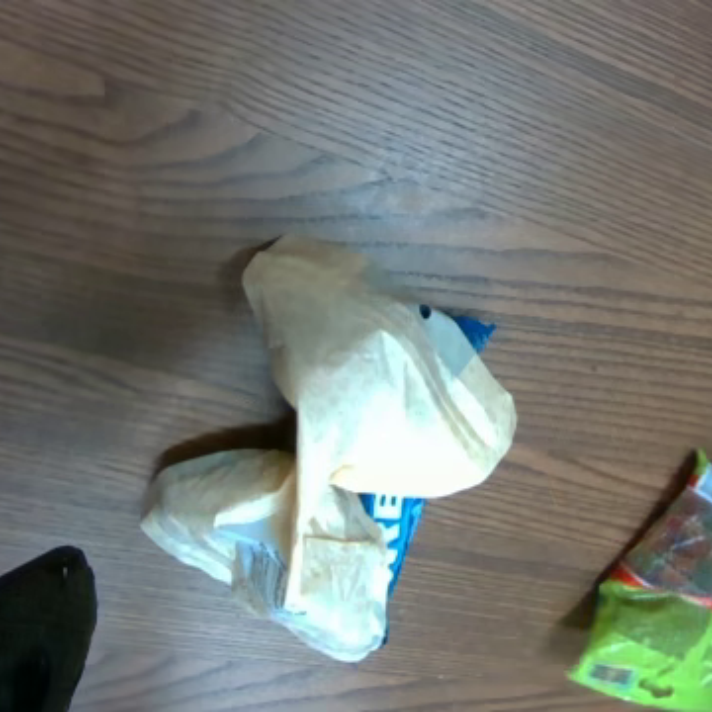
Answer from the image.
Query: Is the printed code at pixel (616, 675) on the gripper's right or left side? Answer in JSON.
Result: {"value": "right"}
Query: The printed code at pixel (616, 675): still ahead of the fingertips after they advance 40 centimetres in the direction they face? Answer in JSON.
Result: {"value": false}
